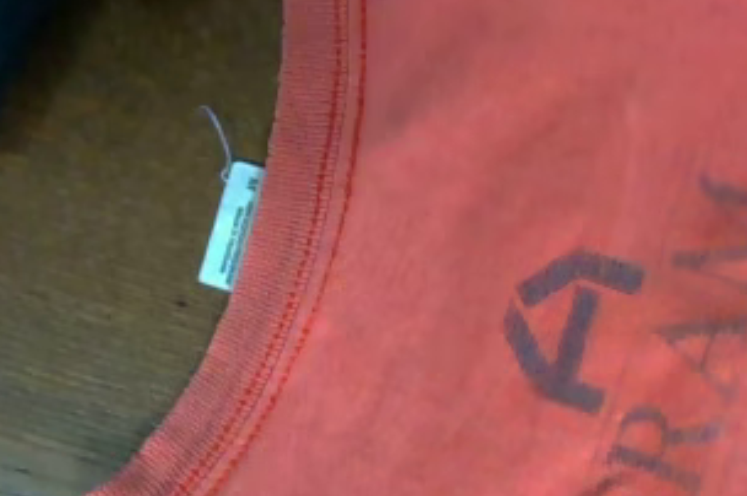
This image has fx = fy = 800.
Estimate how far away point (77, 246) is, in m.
0.207
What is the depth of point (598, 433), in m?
0.196
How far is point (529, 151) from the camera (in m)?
0.196
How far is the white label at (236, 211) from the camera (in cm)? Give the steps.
Physical size ≈ 3.2 cm
Edge pixels: (215, 285), (251, 165)
Apparent size = √((251 - 215)² + (285 - 165)²) = 125 px
Distance = focal length × physical size / apparent size = 800 × 3.2 / 125 = 20.5 cm
